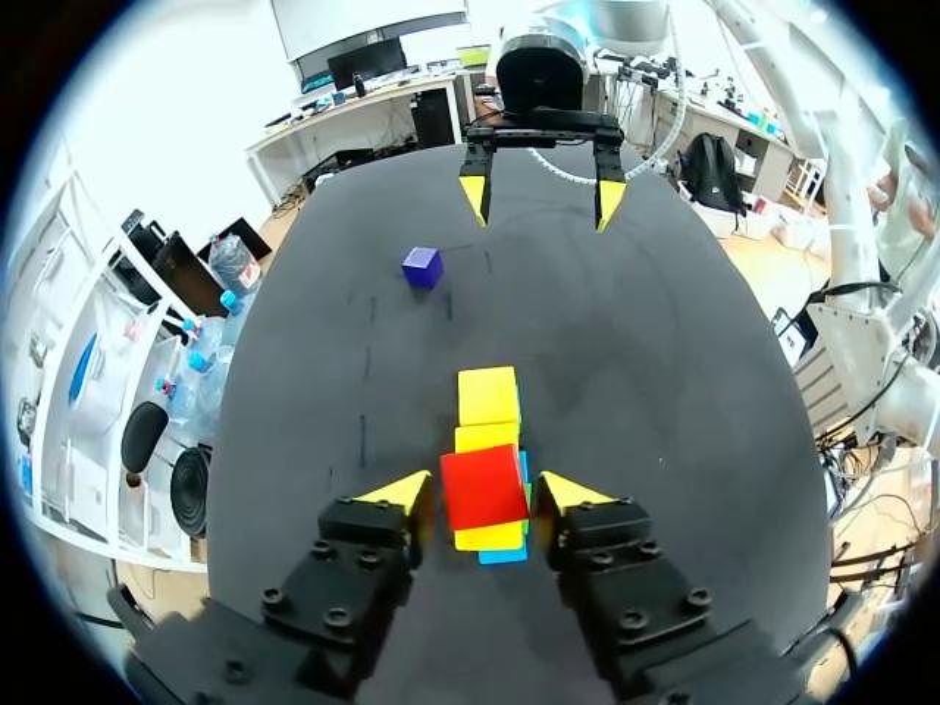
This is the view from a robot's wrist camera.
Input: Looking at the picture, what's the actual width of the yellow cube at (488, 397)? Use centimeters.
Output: About 3.1 centimeters.
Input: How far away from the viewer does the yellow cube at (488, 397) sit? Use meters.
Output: 0.159 meters.
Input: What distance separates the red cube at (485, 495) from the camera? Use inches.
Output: Close to 4.2 inches.
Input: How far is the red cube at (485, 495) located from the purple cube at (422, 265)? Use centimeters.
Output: My estimate is 25.1 centimeters.
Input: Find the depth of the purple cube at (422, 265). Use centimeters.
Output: Looks like 30.0 centimeters.
